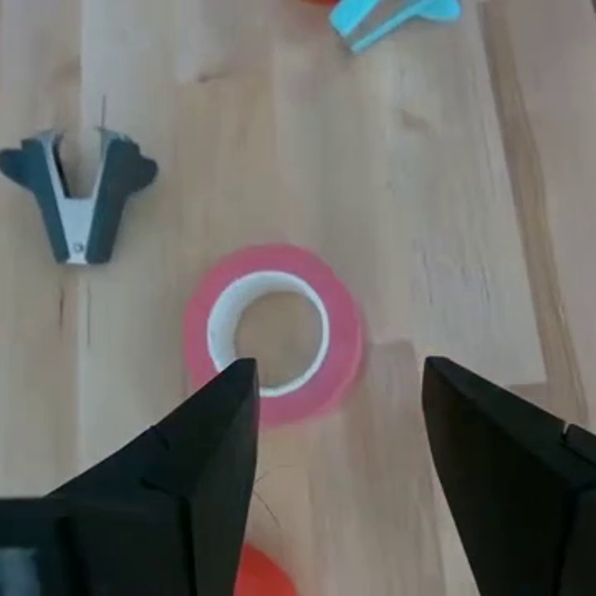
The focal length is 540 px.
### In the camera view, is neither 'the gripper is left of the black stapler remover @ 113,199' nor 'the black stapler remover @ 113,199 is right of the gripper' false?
no

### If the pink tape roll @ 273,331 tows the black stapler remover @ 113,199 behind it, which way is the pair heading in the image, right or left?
right

